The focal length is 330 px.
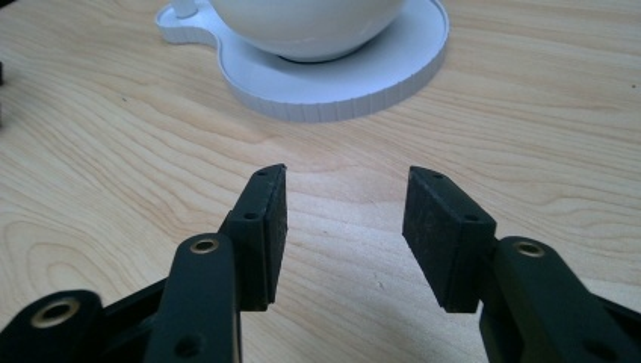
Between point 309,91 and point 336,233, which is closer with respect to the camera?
point 336,233

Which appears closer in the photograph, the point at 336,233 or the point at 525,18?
the point at 336,233

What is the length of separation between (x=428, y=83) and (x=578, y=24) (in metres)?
0.117

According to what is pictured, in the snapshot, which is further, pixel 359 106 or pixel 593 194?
pixel 359 106

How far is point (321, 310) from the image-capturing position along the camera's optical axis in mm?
137

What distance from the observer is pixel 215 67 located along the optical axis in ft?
0.848

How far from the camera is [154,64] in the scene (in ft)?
0.907

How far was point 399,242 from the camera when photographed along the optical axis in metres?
0.149

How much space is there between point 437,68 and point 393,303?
154 mm

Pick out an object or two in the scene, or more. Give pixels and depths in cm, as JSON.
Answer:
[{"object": "bowl", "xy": [303, 26], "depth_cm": 17.2}]

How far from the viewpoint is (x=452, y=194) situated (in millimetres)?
86

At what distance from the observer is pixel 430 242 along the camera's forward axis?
0.291 feet

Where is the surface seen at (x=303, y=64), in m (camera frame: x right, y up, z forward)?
(-0.011, 0.079, 0.219)

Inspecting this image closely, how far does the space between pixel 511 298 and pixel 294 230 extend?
0.363 ft

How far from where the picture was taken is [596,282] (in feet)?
0.418

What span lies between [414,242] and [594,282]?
87 mm

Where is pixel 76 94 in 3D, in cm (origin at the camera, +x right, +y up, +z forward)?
(-19.9, 7.2, 26.7)

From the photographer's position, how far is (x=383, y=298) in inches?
5.34
